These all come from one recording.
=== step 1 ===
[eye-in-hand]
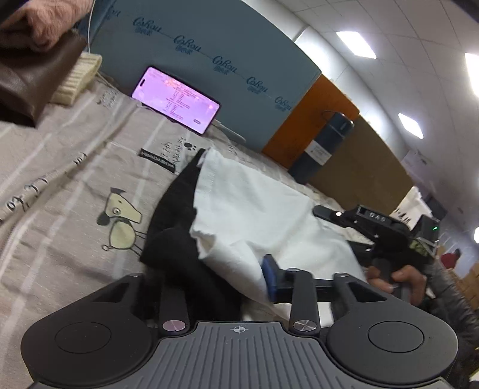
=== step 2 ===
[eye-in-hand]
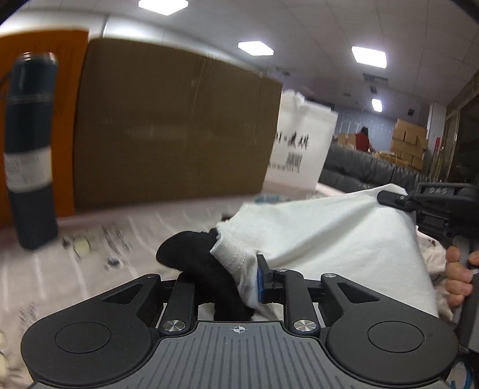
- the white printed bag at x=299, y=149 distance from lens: 60.3 centimeters
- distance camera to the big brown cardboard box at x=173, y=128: 34.4 centimeters
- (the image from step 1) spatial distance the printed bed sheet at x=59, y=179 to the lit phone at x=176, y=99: 28.4 centimeters
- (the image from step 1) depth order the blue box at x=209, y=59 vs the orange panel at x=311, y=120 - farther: the orange panel
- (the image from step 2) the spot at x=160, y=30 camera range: 284.9 centimeters
